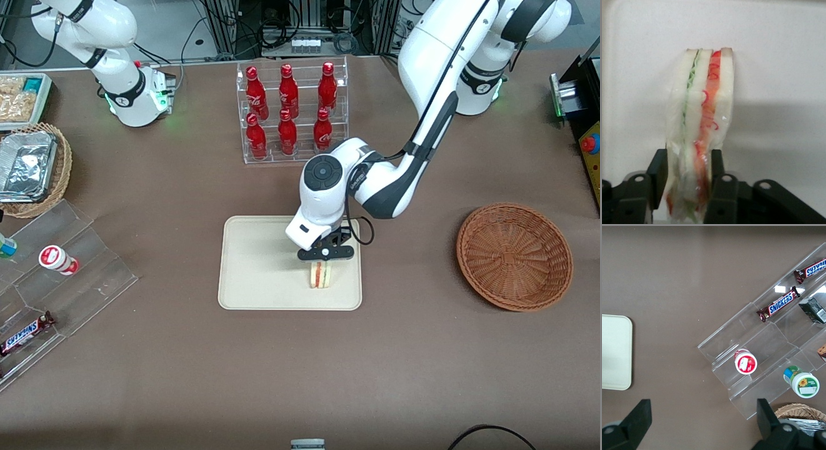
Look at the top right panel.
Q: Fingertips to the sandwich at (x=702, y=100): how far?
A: 5 centimetres
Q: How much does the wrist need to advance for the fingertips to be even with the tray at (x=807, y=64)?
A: 7 centimetres
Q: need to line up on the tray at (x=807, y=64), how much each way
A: Right 11 centimetres, then up 7 centimetres
